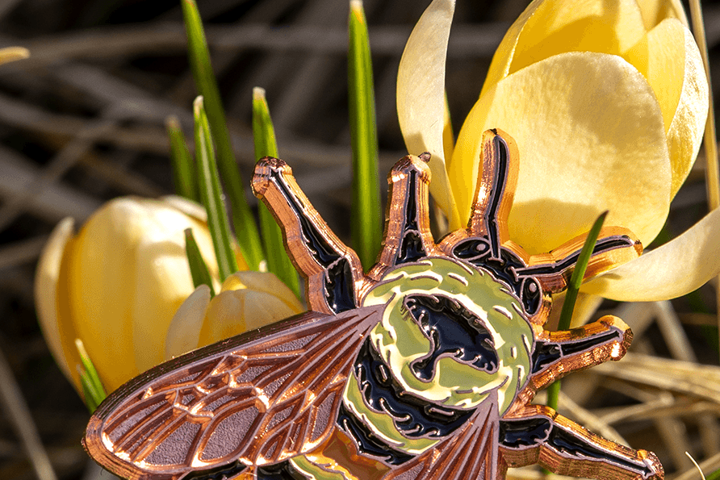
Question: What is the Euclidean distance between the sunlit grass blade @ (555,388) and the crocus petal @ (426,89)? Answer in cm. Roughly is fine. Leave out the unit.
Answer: 3

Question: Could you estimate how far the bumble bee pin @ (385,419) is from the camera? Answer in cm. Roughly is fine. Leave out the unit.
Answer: 12

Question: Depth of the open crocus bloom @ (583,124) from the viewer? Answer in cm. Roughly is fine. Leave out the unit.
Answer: 12

